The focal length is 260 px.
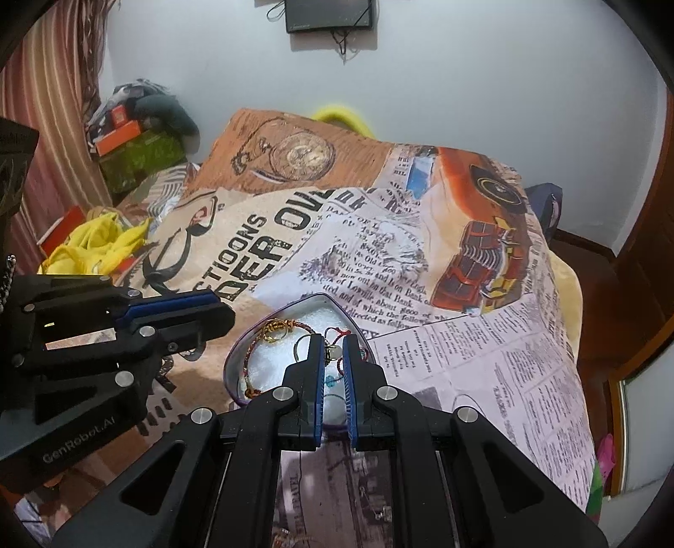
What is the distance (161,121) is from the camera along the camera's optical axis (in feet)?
3.563

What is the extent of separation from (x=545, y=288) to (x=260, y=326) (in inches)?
13.12

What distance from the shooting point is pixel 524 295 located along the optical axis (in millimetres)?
226

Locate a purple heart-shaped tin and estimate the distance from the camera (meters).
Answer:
(236, 350), 0.167 meters

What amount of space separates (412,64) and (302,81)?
1.752ft

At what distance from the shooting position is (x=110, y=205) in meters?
1.239

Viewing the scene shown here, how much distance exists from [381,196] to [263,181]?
0.212 meters

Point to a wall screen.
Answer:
[329, 15]

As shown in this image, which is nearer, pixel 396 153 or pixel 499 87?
pixel 396 153

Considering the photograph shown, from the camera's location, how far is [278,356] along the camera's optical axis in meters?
0.173

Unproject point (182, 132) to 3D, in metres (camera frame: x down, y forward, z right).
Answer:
(-0.911, 1.248, -0.908)

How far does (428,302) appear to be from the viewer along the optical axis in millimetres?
233

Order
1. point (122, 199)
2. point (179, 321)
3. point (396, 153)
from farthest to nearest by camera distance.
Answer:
point (122, 199) > point (396, 153) > point (179, 321)

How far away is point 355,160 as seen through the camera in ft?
1.641

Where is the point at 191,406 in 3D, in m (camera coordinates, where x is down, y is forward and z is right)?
(0.097, 0.160, -0.104)

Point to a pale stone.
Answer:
(332, 352)

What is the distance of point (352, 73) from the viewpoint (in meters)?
0.932

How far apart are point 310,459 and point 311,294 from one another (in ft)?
0.421

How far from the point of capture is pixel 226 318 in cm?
12.1

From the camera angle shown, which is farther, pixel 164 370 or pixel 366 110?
pixel 366 110

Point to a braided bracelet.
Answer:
[247, 371]
